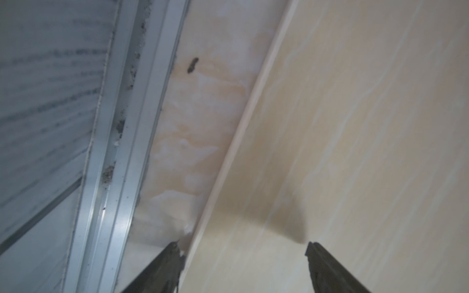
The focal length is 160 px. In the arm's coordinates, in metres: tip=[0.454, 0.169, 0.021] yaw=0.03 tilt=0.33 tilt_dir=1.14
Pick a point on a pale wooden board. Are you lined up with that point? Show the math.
Pale wooden board: pixel (346, 167)
Spot straight below the gripper: (237, 236)
Error right in the image: about 0.064 m
Error up in the image: about 0.042 m
Image right, in the arm's axes = (cos(yaw), sin(yaw)) = (cos(0.03), sin(0.03)) = (1.000, 0.030)
Image up, in the arm's axes = (-sin(yaw), cos(yaw)) = (-0.030, 1.000)
Move = error right * image right + error up * image up = 0.064 * (1.000, 0.030) + 0.042 * (-0.030, 1.000) = (0.063, 0.044) m
New position = tip + move = (0.454, 0.169) + (0.063, 0.044) = (0.517, 0.213) m
Length of the move = sqrt(0.063^2 + 0.044^2) = 0.077 m
Lined up (within 0.02 m)? 0.077 >= 0.02, so no
